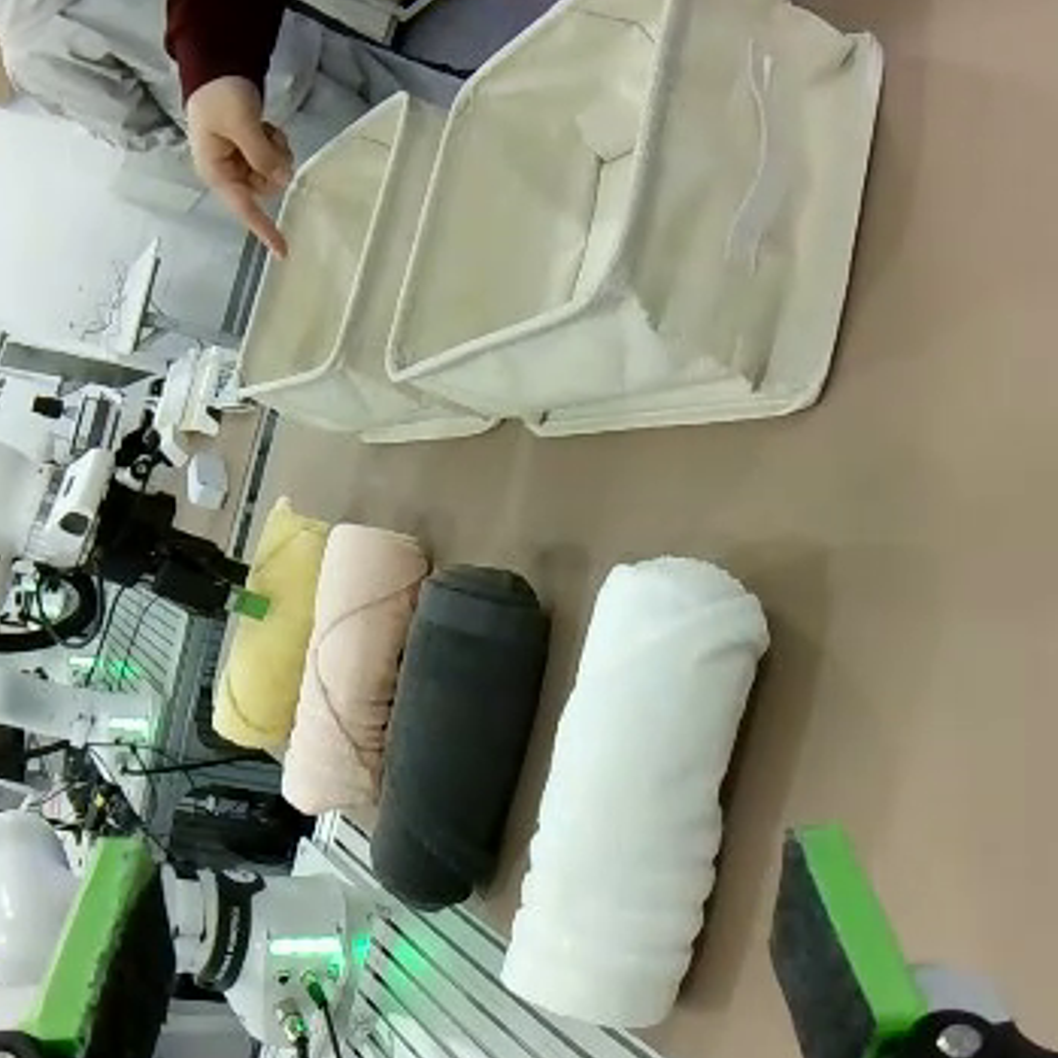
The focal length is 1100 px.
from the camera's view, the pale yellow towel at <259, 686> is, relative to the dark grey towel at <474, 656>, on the left.
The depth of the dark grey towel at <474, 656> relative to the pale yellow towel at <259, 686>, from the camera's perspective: closer.
